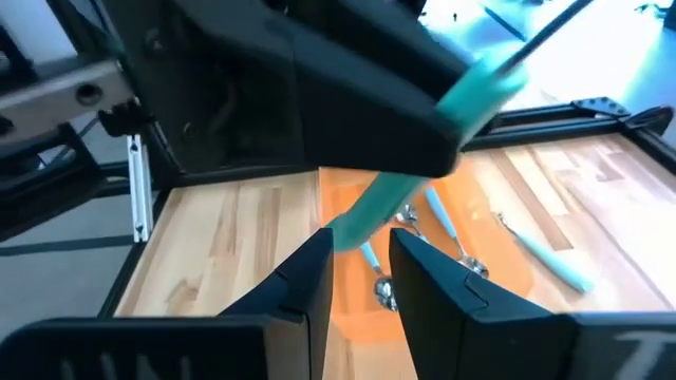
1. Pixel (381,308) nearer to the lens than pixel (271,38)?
no
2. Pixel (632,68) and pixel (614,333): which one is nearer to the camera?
pixel (614,333)
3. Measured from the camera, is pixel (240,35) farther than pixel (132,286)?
no
